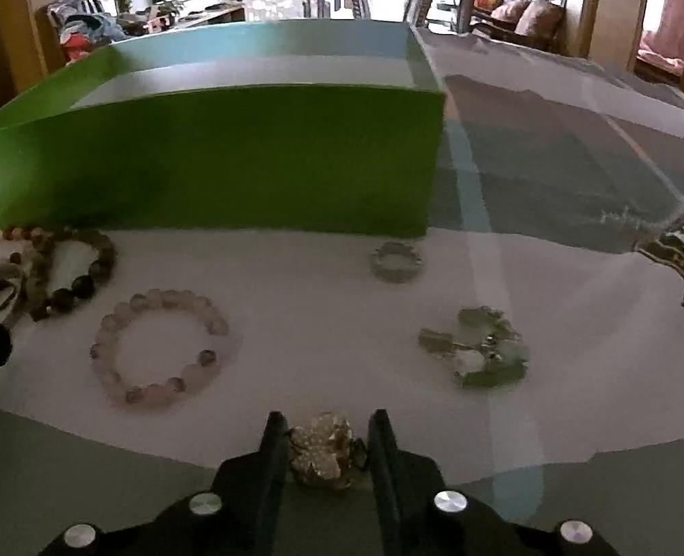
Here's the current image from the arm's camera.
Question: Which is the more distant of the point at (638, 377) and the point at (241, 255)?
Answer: The point at (241, 255).

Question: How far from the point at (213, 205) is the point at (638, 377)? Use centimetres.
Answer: 20.5 cm.

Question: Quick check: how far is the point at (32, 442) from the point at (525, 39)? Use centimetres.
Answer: 276.1 cm.

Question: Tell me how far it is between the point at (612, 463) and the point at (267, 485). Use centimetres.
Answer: 11.8 cm.

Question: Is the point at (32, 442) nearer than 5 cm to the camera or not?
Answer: No.

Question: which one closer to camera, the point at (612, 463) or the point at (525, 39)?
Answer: The point at (612, 463).

